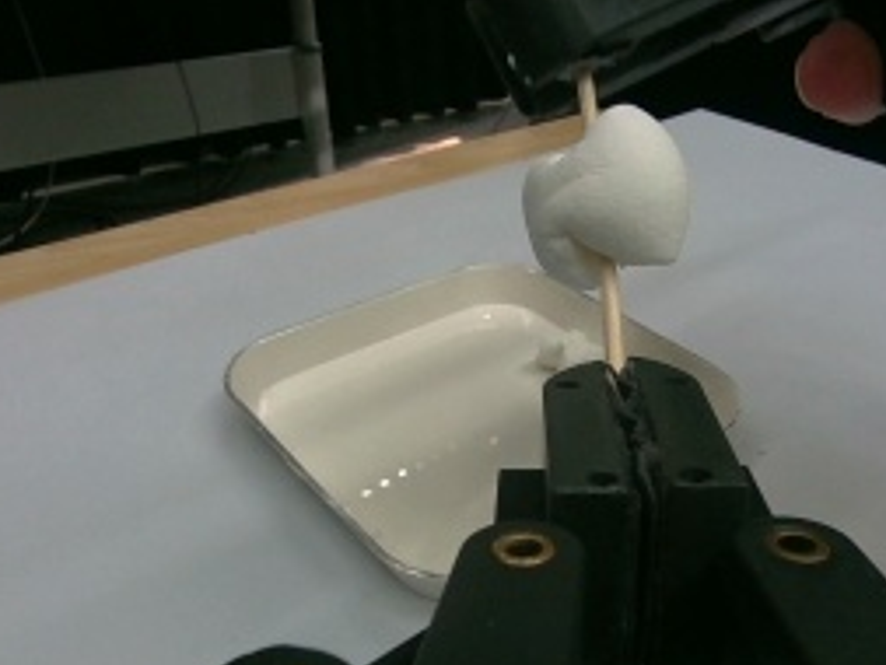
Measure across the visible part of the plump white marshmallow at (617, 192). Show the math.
Physical size: about 2.7 cm
Opposite edges: (528, 221), (685, 171)
Size in the image = sqrt((685 - 528)^2 + (221 - 171)^2) = 165 px
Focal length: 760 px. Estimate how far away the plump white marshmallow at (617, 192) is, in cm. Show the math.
Distance from the camera = focal length * physical size / size in the image = 760 * 2.7 / 165 = 12.4 cm
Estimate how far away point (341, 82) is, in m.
2.244
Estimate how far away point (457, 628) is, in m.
0.061
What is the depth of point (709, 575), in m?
0.078
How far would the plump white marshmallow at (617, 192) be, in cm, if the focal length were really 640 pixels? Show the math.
Distance from the camera = focal length * physical size / size in the image = 640 * 2.7 / 165 = 10.5 cm
